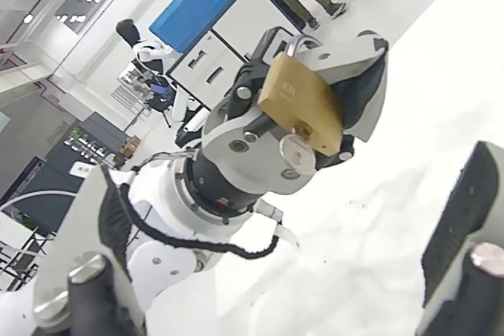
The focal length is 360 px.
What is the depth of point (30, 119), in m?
5.55
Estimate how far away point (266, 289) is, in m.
0.43
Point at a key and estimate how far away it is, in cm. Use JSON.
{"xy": [298, 154], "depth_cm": 20.0}
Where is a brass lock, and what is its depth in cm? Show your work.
Pixel: (300, 97)
Opposite edges: (287, 131), (324, 79)
Size in pixels = √((324 - 287)² + (131 - 79)²) = 64 px
Physical size ≈ 3.2 cm
Distance from the camera = focal length × physical size / size in pixels = 360 × 3.2 / 64 = 18.0 cm
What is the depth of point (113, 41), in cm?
592.0
